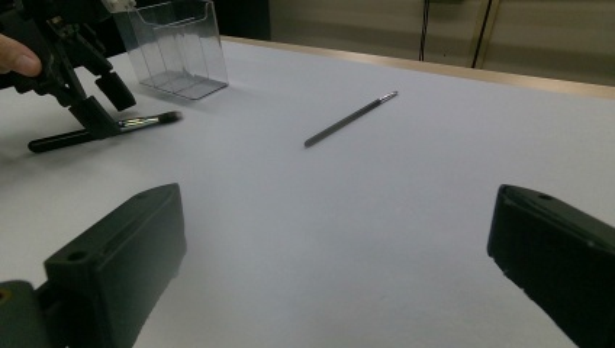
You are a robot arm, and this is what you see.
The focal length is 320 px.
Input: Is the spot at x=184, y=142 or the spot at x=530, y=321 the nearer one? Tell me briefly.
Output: The spot at x=530, y=321.
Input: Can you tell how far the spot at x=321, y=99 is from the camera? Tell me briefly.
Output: Depth: 36.5cm.
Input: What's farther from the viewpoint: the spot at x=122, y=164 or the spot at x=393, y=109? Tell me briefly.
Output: That would be the spot at x=393, y=109.
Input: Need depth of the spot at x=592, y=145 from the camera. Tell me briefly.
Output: Roughly 26.2cm from the viewpoint.
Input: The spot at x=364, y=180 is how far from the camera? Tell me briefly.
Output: About 24.5cm.
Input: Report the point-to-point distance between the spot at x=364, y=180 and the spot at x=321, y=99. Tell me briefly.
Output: About 15.4cm apart.
